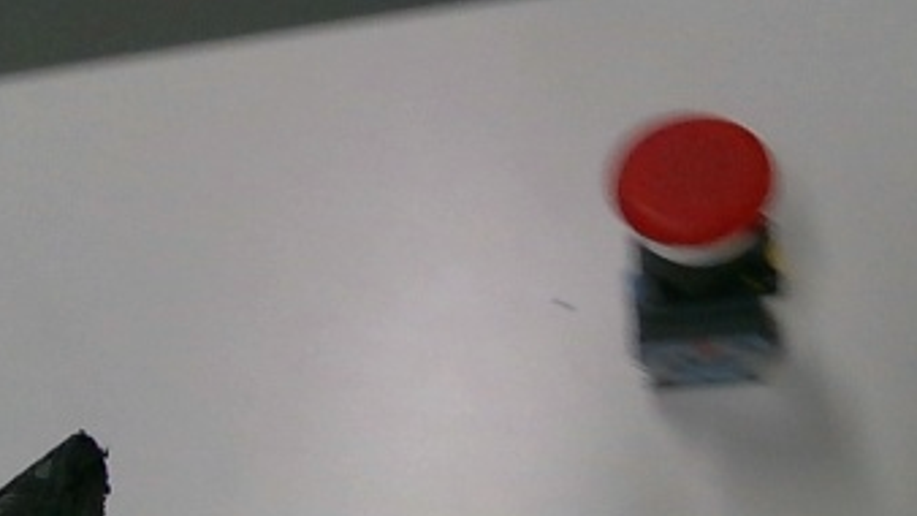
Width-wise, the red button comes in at 0.039m.
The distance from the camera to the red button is 0.275m.
